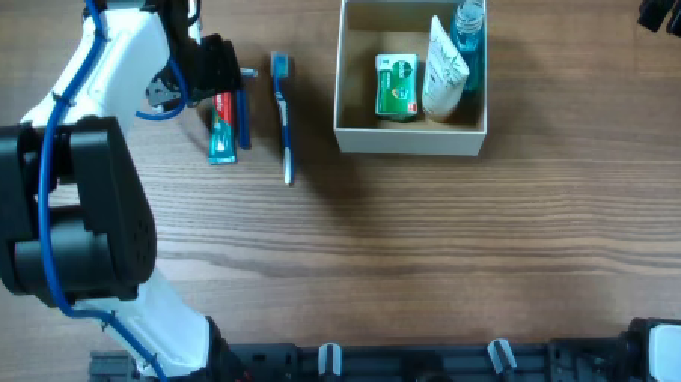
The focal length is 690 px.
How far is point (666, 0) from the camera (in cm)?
62.5
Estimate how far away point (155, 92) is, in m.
0.811
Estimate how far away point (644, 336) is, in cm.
70.0
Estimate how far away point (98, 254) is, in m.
0.471
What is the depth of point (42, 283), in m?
0.476
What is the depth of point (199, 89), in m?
0.811
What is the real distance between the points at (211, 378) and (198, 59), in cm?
33.8
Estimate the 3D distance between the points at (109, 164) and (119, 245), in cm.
5.7
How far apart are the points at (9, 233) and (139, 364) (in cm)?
23.2
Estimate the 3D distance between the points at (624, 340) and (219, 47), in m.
0.562
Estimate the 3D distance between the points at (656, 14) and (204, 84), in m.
0.503
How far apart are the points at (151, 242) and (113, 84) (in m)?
0.124
